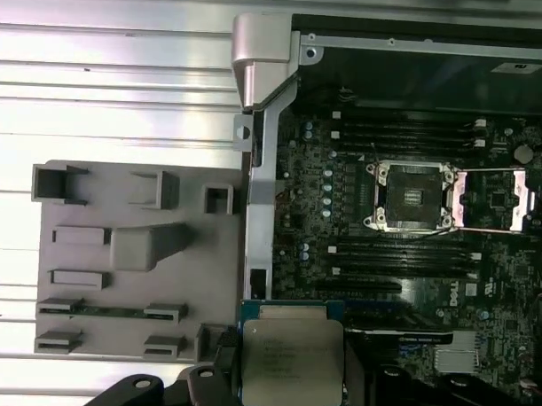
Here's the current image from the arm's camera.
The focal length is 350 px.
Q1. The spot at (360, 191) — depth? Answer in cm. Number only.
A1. 36.8

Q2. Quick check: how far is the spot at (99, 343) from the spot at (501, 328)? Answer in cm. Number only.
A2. 43.3

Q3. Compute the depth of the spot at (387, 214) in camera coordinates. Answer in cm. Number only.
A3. 36.5

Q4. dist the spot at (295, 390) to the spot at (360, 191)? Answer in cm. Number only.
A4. 25.7

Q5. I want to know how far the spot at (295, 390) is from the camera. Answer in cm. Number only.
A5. 14.2

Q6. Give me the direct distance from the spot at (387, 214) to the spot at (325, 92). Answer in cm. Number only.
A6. 14.0

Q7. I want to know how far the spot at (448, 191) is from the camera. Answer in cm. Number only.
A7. 36.3

